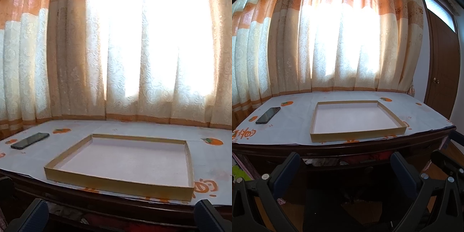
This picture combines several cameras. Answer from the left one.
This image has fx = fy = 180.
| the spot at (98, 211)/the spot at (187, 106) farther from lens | spot at (187, 106) |
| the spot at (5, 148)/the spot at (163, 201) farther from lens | spot at (5, 148) |
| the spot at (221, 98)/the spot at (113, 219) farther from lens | spot at (221, 98) |
